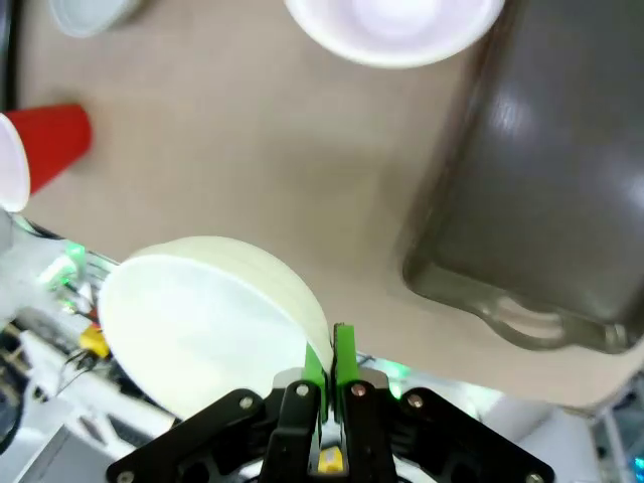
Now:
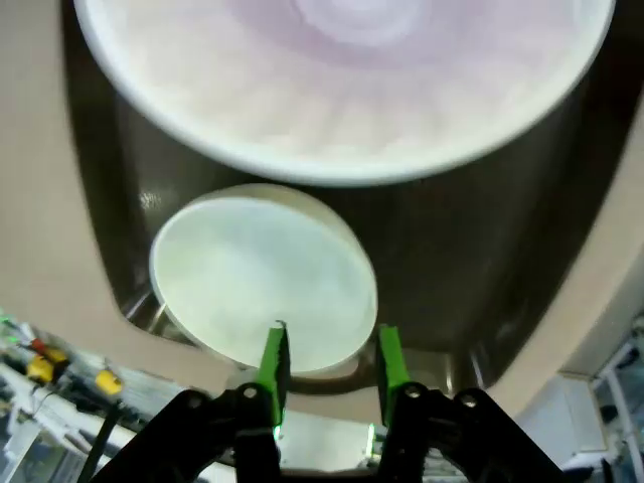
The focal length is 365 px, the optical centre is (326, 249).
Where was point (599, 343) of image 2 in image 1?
hidden
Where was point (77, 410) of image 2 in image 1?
[121, 391]
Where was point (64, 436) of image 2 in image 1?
[80, 419]
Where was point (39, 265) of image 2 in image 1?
[259, 212]
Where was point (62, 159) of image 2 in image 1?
[390, 109]
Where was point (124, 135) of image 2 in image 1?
[482, 112]
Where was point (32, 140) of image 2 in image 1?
[353, 78]
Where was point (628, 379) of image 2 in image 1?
[621, 422]
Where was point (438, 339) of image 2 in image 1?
[609, 312]
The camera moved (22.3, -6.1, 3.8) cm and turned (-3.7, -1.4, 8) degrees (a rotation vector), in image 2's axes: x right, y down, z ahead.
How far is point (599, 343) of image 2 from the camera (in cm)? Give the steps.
Same point in image 1: hidden, so can't triangulate
Depth by eye ~ 139.9 cm
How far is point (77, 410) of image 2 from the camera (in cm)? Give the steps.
Same point in image 1: (121, 391)
Lens distortion: too large to triangulate
Depth by eye ~ 73.3 cm
